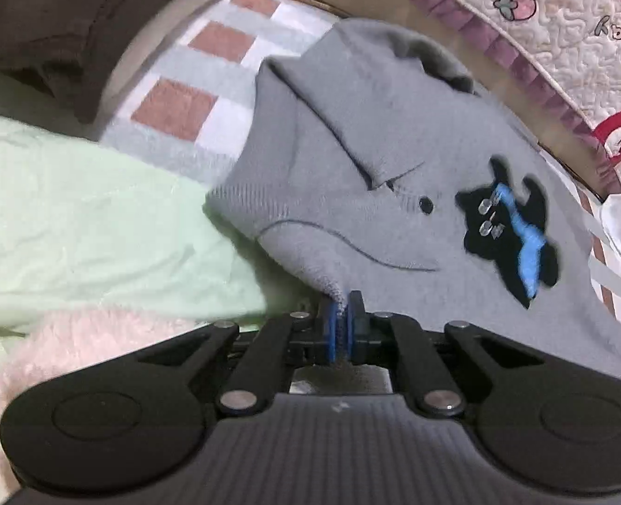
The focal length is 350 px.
Measure the checked blanket located at (x=181, y=103) to the grey sweater located at (x=381, y=154), straight line. Give it in centimetres.
Answer:
21.8 centimeters
Compute the depth of the checked blanket located at (x=181, y=103) in camera coordinates. Give it in centimetres.
Answer:
30.1 centimeters
From the viewpoint of this shot, is pixel (x=487, y=260) under 20 centimeters away? Reply YES or NO.
Answer:
NO
Need to know how much deeper the grey sweater located at (x=381, y=154) is than pixel (x=92, y=8). Give it in centimetres.
Answer:
18.5 centimeters
Work out how far pixel (x=192, y=268) is from the camera's viewpoint. Give it in centimetres.
Answer:
23.5 centimeters
Looking at this photo, what's the depth of pixel (x=412, y=72), in centimetres?
Answer:
44.4 centimeters
